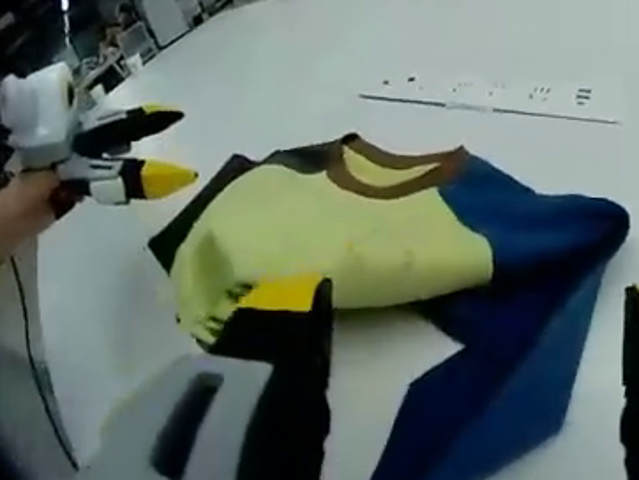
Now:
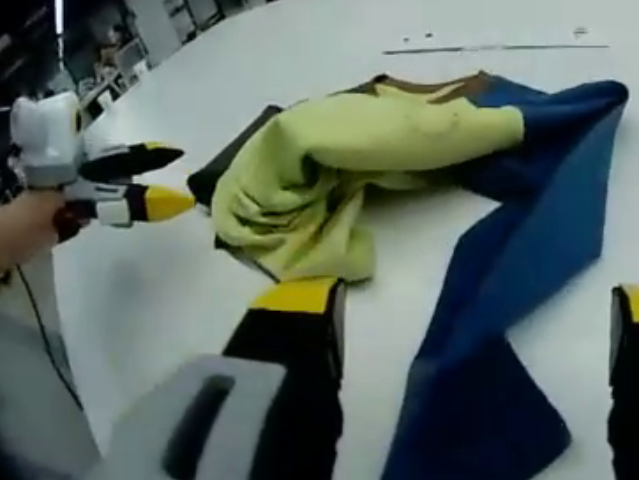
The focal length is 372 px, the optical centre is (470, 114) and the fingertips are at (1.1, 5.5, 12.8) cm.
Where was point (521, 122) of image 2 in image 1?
[490, 261]
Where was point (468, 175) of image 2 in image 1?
[435, 310]
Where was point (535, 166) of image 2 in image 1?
[517, 312]
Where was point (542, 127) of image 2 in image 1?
[517, 269]
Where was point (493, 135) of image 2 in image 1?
[456, 280]
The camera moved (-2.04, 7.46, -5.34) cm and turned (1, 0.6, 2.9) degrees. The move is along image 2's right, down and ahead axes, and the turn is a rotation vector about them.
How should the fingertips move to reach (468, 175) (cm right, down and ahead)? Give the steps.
Match in image 1: (435, 310)
Lens distortion: too large to triangulate
Depth ≈ 24.5 cm
Right of the camera = (x − centre x) × depth / focal length = (468 − 470) × 24.5 / 372 = -0.1 cm
Down from the camera = (y − centre y) × depth / focal length = (175 − 114) × 24.5 / 372 = 4.0 cm
From the fingertips = (right, down, depth) − fingertips = (-0.1, 4.0, 24.5) − (1.1, 5.5, 12.8) = (-1.2, -1.5, 11.7) cm
Between the fingers? no
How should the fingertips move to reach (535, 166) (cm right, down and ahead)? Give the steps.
Match in image 1: (517, 312)
Lens distortion: too large to triangulate
Depth ≈ 22.6 cm
Right of the camera = (x − centre x) × depth / focal length = (535 − 470) × 22.6 / 372 = 3.9 cm
Down from the camera = (y − centre y) × depth / focal length = (166 − 114) × 22.6 / 372 = 3.2 cm
From the fingertips = (right, down, depth) − fingertips = (3.9, 3.2, 22.6) − (1.1, 5.5, 12.8) = (2.8, -2.3, 9.8) cm
Between the fingers? no
